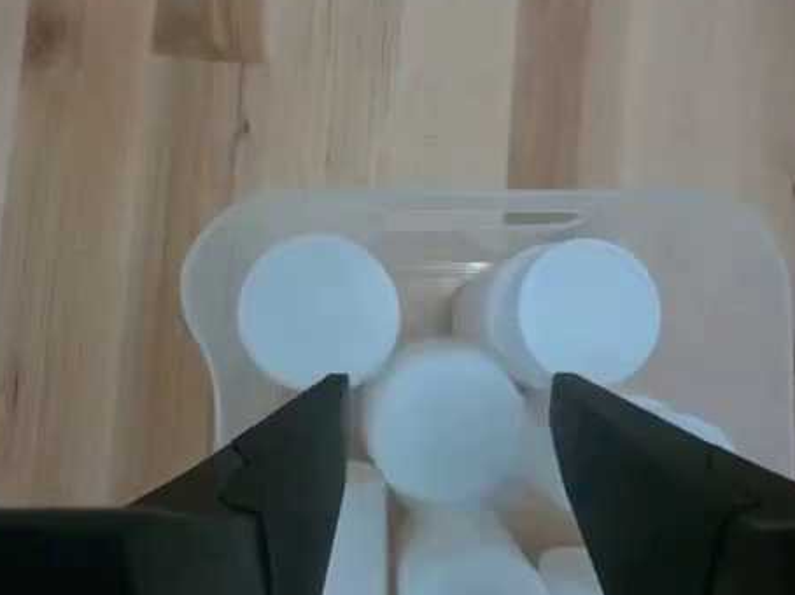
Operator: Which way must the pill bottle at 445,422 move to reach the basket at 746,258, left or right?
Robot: Right
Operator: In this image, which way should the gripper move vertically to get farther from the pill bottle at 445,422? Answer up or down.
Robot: Up
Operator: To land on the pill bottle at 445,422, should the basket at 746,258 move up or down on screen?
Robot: Down
